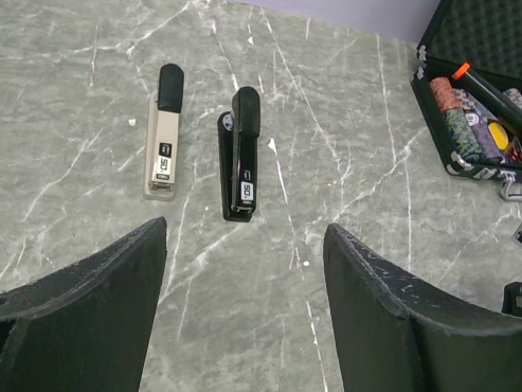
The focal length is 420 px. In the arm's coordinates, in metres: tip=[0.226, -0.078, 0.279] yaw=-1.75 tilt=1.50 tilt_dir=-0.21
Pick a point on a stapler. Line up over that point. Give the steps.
Stapler: at (167, 100)
Going straight down, the gripper lands at: (136, 364)
Error right in the image ≈ -0.020 m, after correcting for the viewing angle (in raw pixels, the point is right of the landing spot)
Error up in the image ≈ 0.252 m
Image right, in the arm's axes = (cos(yaw), sin(yaw)) = (cos(-1.75), sin(-1.75)) = (-0.178, -0.984)
Image up, in the arm's axes = (-sin(yaw), cos(yaw)) = (0.984, -0.178)
Move = error right × image right + error up × image up = -0.020 × (-0.178, -0.984) + 0.252 × (0.984, -0.178) = (0.252, -0.025) m
Goal = tip + move = (0.226, -0.078) + (0.252, -0.025) = (0.478, -0.103) m
Distance to move = √(0.252² + (-0.025)²) = 0.253 m
Lined up already (within 0.02 m)? 0.253 ≥ 0.02, so no
